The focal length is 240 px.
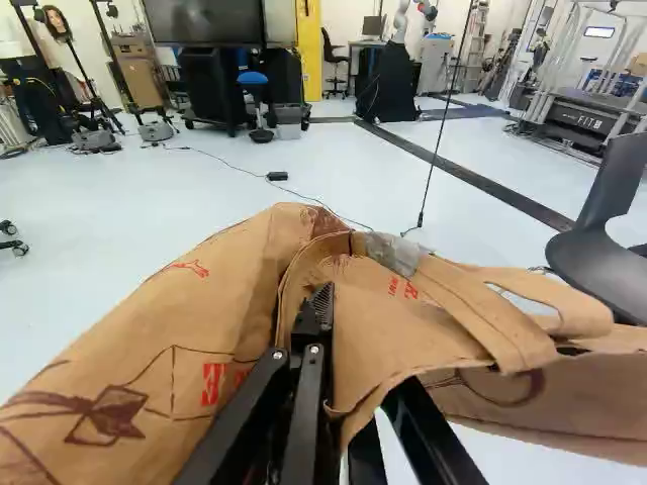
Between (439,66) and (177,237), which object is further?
(439,66)

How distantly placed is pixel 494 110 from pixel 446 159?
3.607 m

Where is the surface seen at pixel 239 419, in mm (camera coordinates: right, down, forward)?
(-36, 65, 93)

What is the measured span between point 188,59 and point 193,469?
374.6cm

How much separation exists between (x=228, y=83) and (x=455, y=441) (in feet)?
11.977

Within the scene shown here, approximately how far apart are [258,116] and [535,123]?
4223mm

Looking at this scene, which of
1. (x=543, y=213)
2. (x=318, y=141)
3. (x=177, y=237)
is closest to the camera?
(x=177, y=237)

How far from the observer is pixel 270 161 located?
2.754 metres

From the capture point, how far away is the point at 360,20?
457.9 cm

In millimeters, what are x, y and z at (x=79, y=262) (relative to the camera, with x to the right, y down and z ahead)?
(-1505, 58, 1409)

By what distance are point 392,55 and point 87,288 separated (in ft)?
15.605

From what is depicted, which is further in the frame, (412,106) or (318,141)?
(412,106)

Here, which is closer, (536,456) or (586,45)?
(536,456)

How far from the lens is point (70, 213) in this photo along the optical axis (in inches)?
71.45

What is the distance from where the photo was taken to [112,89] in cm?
425.6

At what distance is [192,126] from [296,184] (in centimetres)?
260.8

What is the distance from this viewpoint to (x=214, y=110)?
122.38 inches

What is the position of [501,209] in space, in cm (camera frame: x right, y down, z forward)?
(144.3, -36.5, 204.1)

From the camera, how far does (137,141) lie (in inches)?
125.29

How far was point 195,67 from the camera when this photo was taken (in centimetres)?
269.8

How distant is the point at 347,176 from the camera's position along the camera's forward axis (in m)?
2.513

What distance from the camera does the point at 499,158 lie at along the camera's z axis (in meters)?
3.027

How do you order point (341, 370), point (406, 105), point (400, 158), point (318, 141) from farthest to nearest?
1. point (406, 105)
2. point (318, 141)
3. point (400, 158)
4. point (341, 370)
